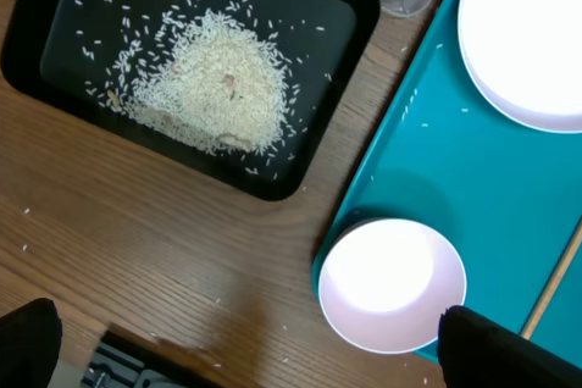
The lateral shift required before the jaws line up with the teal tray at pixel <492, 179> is 212mm right.
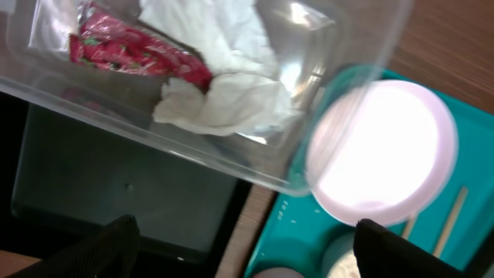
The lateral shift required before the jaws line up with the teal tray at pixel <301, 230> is 72mm right.
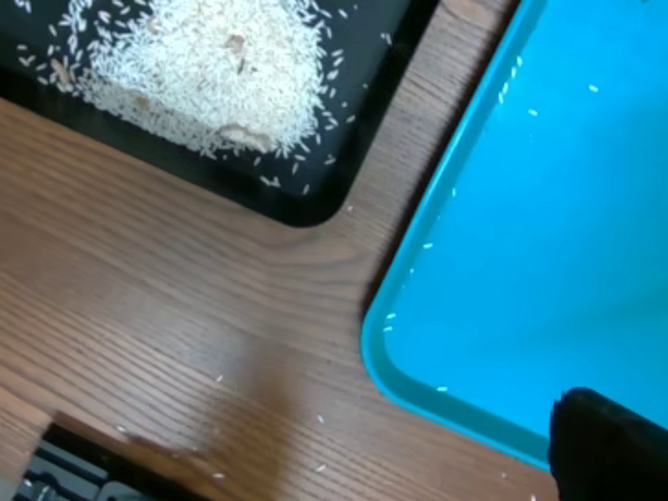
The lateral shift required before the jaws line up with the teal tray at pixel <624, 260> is 211mm right.
